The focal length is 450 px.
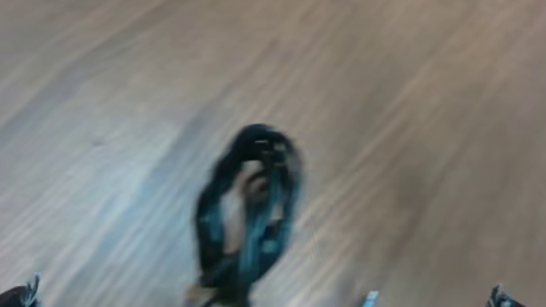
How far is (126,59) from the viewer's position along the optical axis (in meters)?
0.370

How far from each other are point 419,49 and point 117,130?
29.0 cm

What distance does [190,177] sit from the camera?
35.3 cm

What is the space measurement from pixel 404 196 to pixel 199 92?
0.195m

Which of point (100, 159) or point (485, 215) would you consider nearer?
point (100, 159)

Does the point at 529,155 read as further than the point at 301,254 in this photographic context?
Yes

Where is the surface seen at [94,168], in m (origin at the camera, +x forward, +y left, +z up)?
(0.339, 0.135, -0.011)

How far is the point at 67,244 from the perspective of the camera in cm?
31.9

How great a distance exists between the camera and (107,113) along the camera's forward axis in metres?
0.353

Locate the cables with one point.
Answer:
(245, 218)

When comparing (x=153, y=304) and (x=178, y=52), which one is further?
(x=178, y=52)

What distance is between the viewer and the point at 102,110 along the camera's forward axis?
353mm

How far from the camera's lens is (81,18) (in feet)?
1.219

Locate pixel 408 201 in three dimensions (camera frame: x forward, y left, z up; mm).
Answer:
(390, -116, -41)

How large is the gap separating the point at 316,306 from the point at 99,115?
0.224 metres

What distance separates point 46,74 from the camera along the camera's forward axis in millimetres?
351

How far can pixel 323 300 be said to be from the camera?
349mm

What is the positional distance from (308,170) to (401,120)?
104mm
